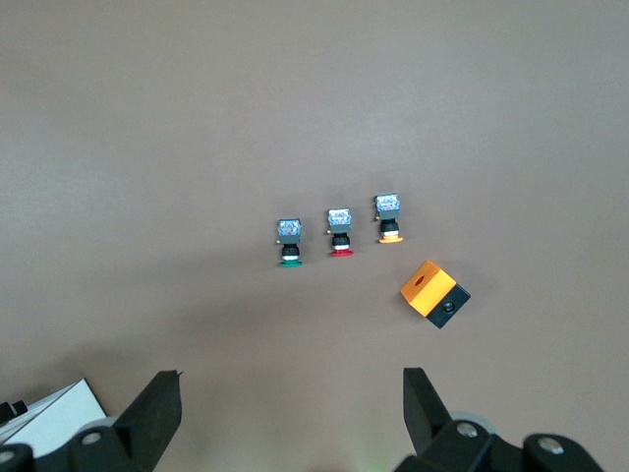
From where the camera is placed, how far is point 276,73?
603 mm

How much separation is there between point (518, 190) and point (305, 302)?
1.320 ft

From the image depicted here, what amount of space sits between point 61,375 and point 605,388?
0.98 meters

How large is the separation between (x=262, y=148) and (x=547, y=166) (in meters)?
0.47

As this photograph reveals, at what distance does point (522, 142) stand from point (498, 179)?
6.9 centimetres

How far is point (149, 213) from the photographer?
2.102 feet

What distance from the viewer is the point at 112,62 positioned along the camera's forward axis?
1.984 feet

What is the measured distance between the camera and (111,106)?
61.5 centimetres

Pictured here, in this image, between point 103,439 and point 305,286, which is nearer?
point 103,439

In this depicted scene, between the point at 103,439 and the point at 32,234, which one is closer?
the point at 103,439

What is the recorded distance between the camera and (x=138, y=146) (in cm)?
62.4

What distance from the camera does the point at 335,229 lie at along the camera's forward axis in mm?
611

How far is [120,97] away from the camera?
61.3 cm

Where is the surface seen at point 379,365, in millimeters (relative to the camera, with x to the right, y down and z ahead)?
(112, 227, 673)

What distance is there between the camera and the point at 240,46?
23.53 inches

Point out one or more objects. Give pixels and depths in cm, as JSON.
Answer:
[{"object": "green button", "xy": [290, 243], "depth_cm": 62.2}]

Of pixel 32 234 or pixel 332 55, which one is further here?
pixel 32 234

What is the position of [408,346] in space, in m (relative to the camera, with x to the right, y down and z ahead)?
(0.161, 0.192, 0.667)
